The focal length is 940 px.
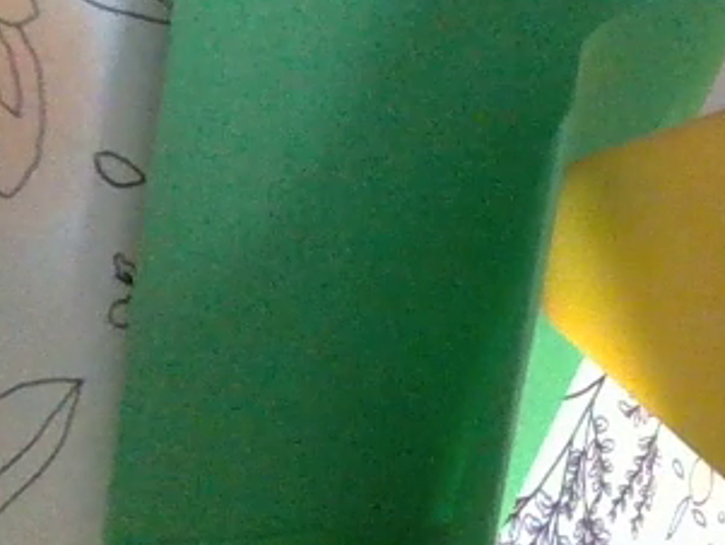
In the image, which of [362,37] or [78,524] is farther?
[362,37]

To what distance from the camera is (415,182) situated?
0.11 meters

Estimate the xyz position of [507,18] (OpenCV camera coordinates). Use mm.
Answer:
(18, -31, 116)

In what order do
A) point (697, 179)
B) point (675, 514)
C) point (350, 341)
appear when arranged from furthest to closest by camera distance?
point (675, 514) → point (350, 341) → point (697, 179)

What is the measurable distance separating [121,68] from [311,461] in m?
0.04

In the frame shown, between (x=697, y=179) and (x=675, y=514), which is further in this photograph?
(x=675, y=514)

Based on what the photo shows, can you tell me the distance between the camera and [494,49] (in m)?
0.11

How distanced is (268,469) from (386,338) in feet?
0.06

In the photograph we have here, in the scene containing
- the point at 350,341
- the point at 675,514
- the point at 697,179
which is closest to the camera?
the point at 697,179

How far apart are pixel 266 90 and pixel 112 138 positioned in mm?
16

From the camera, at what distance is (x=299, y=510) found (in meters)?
0.10

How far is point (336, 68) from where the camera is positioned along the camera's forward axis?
99 mm

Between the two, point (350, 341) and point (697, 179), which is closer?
point (697, 179)

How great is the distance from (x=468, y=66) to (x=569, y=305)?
0.122 feet

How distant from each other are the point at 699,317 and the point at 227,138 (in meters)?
0.05

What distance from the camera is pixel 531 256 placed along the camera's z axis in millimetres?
116

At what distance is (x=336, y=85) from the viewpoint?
9.9 cm

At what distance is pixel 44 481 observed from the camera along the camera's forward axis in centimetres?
7.9

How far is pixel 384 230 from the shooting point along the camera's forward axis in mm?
103

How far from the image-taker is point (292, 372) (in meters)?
0.10

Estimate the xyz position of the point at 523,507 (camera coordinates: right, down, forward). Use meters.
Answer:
(0.022, 0.032, 0.124)

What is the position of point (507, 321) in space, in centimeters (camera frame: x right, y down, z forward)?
(1.8, 0.6, 11.2)
